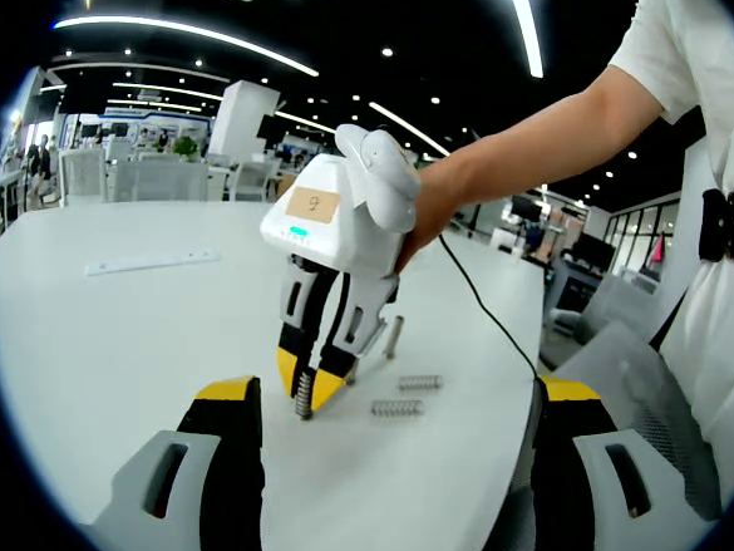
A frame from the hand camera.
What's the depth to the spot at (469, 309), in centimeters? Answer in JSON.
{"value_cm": 56.5}
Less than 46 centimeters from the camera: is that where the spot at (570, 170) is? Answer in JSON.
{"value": true}
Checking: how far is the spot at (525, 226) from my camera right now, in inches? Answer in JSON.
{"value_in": 164.9}
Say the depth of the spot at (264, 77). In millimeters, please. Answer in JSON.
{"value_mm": 4089}
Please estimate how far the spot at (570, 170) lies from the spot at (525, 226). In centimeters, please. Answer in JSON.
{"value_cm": 487.9}
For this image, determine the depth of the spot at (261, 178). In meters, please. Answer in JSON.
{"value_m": 2.841}
